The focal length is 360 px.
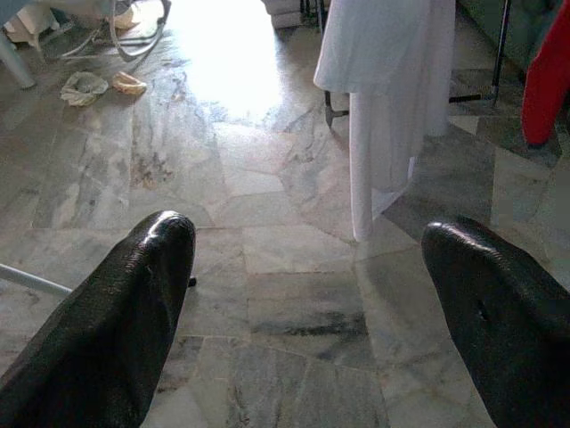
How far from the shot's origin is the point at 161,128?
1325mm

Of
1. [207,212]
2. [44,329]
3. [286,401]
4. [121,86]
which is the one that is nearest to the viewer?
[44,329]

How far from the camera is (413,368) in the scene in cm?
72.4

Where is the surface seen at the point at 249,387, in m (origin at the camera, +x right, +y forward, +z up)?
(-0.077, 0.731, -0.351)

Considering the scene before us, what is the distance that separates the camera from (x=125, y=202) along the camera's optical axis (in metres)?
1.10

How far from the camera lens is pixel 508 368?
67 millimetres

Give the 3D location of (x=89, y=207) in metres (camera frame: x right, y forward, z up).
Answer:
(-0.606, 1.101, 0.019)

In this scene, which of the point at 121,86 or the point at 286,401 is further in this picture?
the point at 121,86

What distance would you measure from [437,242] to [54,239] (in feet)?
3.85

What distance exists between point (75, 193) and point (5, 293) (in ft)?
1.16

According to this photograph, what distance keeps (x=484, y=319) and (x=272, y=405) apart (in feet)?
2.39

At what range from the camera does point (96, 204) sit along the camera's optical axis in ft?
3.62

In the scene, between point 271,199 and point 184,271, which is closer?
point 184,271

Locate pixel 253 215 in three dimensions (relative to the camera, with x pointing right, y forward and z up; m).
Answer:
(-0.096, 1.014, -0.005)

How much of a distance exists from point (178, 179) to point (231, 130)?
27.1 centimetres

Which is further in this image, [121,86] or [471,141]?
[121,86]

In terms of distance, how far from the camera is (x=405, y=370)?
0.72 m

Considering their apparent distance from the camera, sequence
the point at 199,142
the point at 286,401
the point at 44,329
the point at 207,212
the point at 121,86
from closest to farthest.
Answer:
the point at 44,329 < the point at 286,401 < the point at 207,212 < the point at 199,142 < the point at 121,86

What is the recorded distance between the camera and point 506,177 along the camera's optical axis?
1.00m

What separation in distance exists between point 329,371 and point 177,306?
2.374ft

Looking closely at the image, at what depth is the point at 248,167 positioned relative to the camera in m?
1.14

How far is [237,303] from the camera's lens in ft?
2.78

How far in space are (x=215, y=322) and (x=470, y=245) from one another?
0.81 meters
